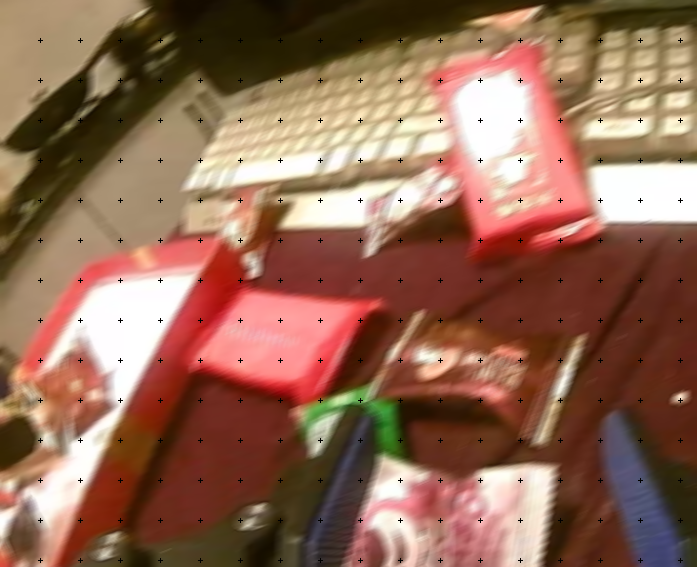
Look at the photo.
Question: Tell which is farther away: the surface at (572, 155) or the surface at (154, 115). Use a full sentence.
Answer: Of the two, the surface at (572, 155) and the surface at (154, 115), the farther is the surface at (154, 115).

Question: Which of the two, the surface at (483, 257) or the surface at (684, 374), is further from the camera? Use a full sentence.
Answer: Seen from the camera, of the surface at (483, 257) and the surface at (684, 374) the further one is the surface at (483, 257).

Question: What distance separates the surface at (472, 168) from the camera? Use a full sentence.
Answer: In this image, the depth of the surface at (472, 168) is roughly 231 mm.

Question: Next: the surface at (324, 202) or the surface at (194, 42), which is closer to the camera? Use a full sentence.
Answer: Comparing the surface at (324, 202) and the surface at (194, 42), the smaller distance from the camera belongs to the surface at (324, 202).

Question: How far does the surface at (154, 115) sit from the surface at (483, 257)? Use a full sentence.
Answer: The surface at (483, 257) and the surface at (154, 115) sit about 1123 mm from each other.

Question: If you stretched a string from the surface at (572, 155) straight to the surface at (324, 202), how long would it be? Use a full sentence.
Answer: The real-world distance between the surface at (572, 155) and the surface at (324, 202) is approximately 172 mm.

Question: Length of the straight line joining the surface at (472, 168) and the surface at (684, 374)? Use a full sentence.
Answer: distance from the surface at (472, 168) to the surface at (684, 374) is roughly 133 mm

